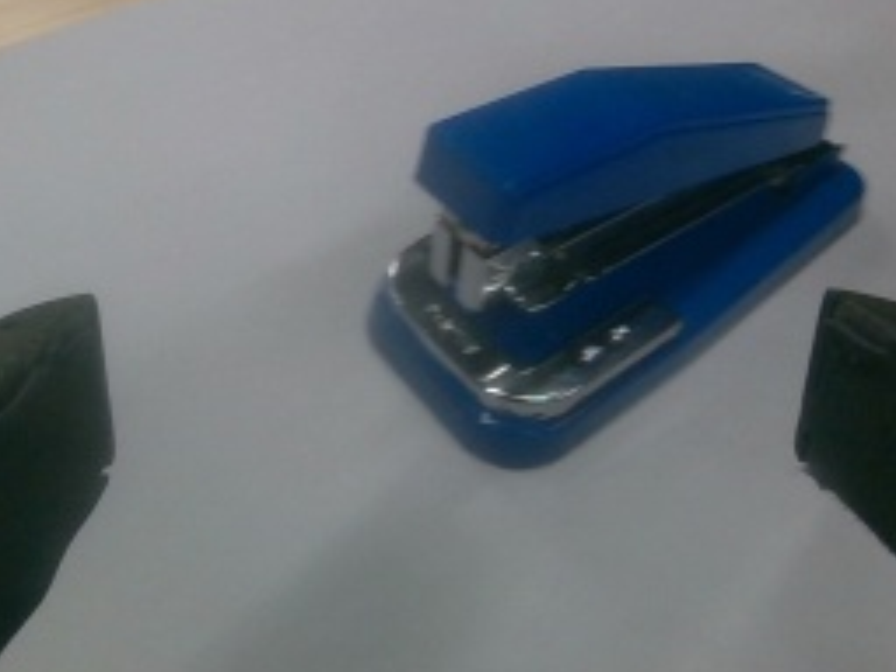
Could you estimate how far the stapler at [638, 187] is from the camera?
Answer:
14.7 cm
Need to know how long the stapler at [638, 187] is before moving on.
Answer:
11.5 cm
